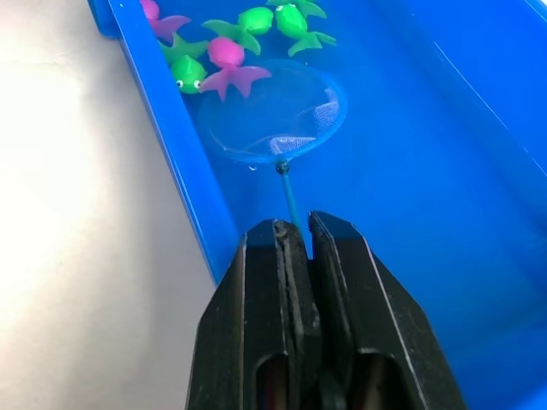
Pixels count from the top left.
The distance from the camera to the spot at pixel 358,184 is 17.8cm.
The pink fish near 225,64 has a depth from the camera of 18.4cm.
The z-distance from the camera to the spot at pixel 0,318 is 14.8cm.
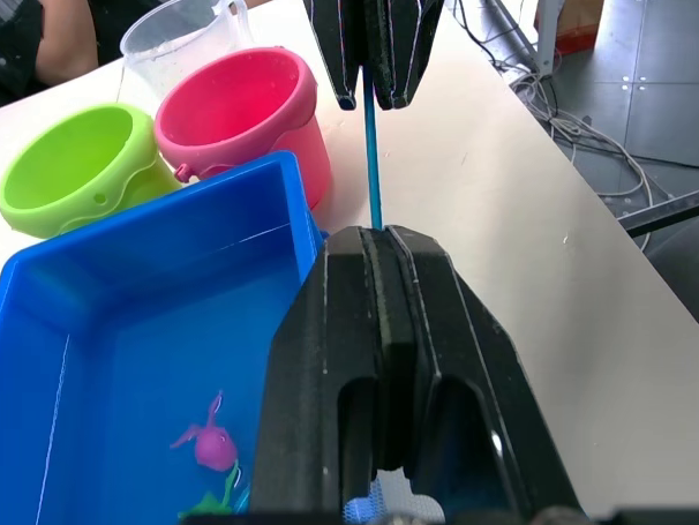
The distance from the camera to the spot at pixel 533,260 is 28.7cm.
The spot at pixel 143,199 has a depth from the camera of 32.0cm.
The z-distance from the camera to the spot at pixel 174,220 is 28.2cm.
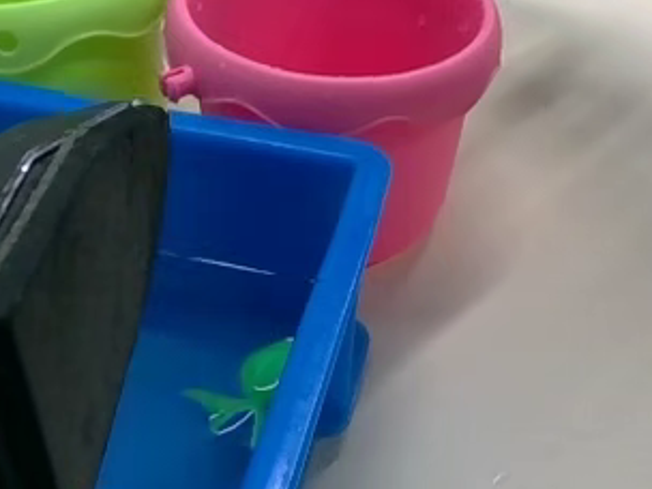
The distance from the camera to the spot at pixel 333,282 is 22.3cm.
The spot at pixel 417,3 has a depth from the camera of 33.4cm.
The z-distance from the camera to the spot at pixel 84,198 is 7.3cm.
